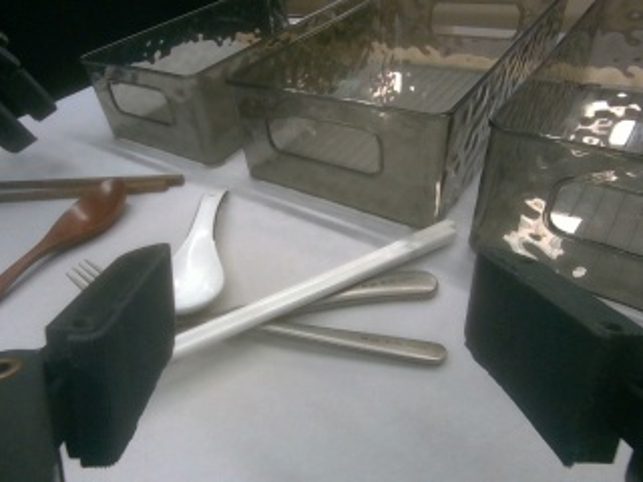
Tell me the distance from the camera to the spot at pixel [416, 93]. Measure in centimeters. Leave out the unit.
42
How distant is the white spoon at [197, 262] from the spot at pixel [641, 312]? Measure in centimeters. Leave out the unit.
22
Say whether the metal fork at [338, 340] is located less than 10 cm from the camera that shot this.
no
What's the distance from my viewpoint to the white spoon at [197, 262]? Measure in centimeters. Leave out the unit.
25
Distance of the spot at pixel [169, 380] from the lens? Measure in centimeters. Leave out the unit.
20
Range to the spot at pixel [282, 217]? Measure in centimeters. Leave out the unit.
29
